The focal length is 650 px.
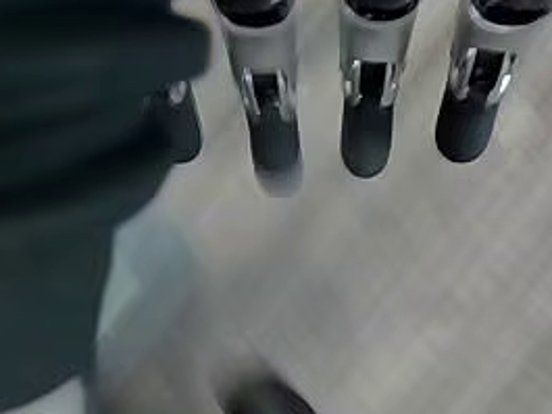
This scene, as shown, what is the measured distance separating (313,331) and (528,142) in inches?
10.93

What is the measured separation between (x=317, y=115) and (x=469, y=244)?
194 millimetres

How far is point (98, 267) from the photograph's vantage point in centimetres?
6.9

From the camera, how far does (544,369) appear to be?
589mm

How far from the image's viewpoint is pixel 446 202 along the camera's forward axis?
2.079ft

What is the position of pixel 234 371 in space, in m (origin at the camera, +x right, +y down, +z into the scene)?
(-0.040, 0.154, 0.602)

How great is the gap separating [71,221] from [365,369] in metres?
0.568

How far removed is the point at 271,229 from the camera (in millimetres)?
638

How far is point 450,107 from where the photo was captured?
0.497ft

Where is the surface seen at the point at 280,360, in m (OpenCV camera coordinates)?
(0.003, 0.144, 0.603)

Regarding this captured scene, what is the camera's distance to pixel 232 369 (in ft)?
1.979

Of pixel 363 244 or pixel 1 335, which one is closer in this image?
pixel 1 335

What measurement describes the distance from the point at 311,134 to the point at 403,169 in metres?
0.096

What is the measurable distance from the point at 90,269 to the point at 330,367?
1.820 feet

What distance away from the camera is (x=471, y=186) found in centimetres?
63.6

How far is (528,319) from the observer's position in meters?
0.601

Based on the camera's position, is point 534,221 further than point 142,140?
Yes

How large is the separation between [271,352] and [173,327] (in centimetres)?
9.6

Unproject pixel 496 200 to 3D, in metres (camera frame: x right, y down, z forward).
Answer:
(0.213, -0.006, 0.631)

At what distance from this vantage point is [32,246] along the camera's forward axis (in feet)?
0.194
